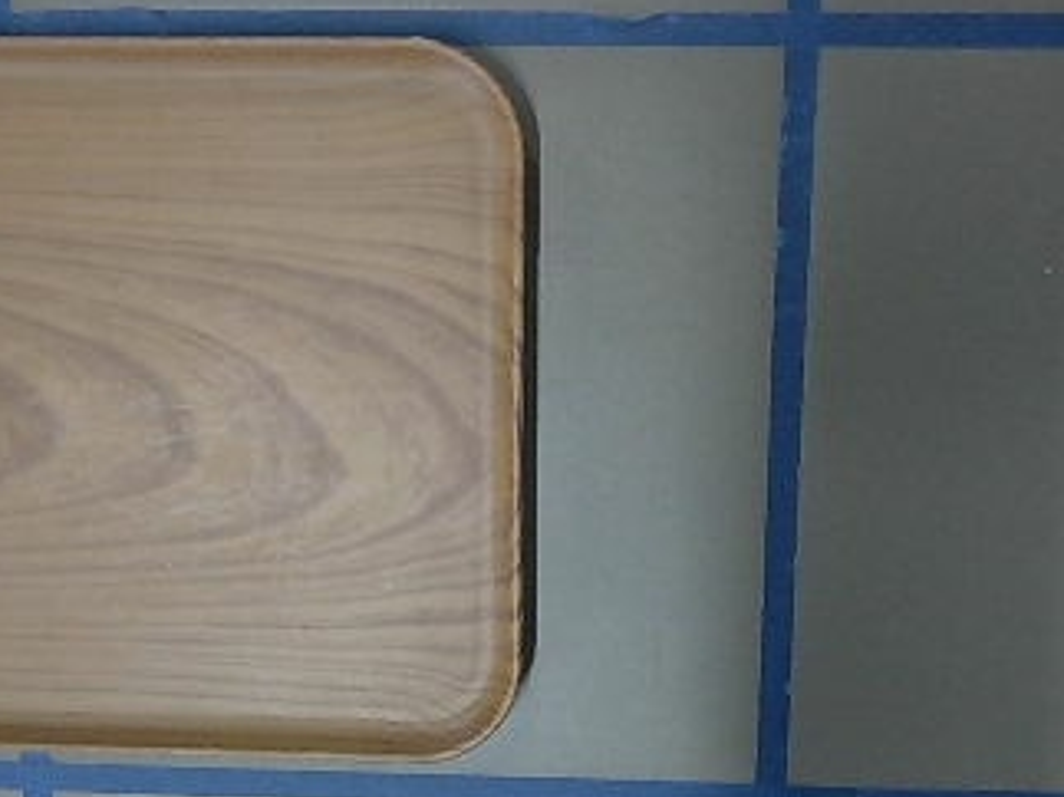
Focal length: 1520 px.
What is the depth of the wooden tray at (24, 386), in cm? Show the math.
Real size: about 22.3 cm
Edges: (24, 41), (24, 739)
Size in the image = 739 - 41 = 698 px
Depth = focal length * real size / size in the image = 1520 * 22.3 / 698 = 48.6 cm
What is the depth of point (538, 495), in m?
0.479
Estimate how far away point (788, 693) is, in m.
0.487
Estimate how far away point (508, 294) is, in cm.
46.5
